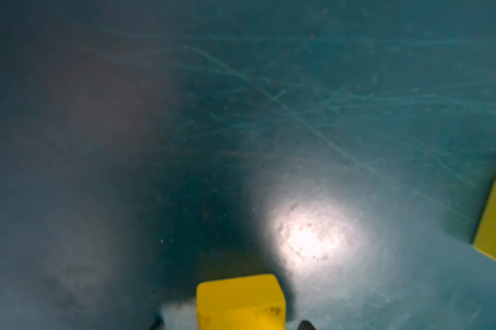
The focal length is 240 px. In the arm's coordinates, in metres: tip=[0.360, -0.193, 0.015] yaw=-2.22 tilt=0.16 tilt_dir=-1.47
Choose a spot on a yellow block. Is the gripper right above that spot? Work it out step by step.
Yellow block: at (240, 305)
Going straight down, the gripper lands at: (231, 320)
Offset right in the picture ≈ 0.002 m
Offset up in the picture ≈ 0.019 m
Picture right, in the arm's axes = (cos(yaw), sin(yaw)) = (cos(-2.22), sin(-2.22)) = (-0.605, -0.797)
Picture up, in the arm's axes = (-sin(yaw), cos(yaw)) = (0.797, -0.605)
Move = offset right · picture right + offset up · picture up = 0.002 · (-0.605, -0.797) + 0.019 · (0.797, -0.605) = (0.014, -0.013) m
New position = tip + move = (0.360, -0.193) + (0.014, -0.013) = (0.374, -0.206) m
Length of the move = √(0.014² + (-0.013)²) = 0.019 m
Lined up (within 0.02 m)? 0.019 < 0.02, so yes
